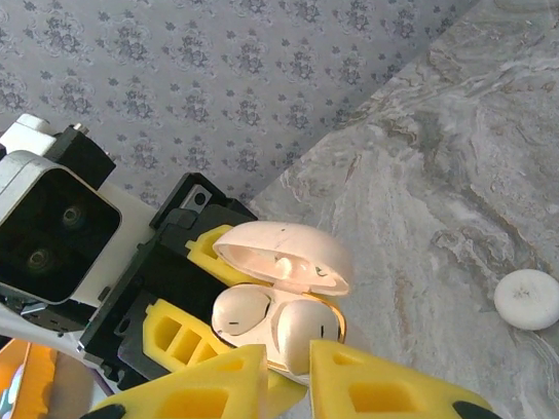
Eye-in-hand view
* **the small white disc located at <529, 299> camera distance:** 0.308 m
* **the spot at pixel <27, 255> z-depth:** 0.132 m
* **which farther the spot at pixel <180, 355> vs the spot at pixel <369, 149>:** the spot at pixel <369, 149>
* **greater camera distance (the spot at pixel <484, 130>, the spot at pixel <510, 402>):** the spot at pixel <484, 130>
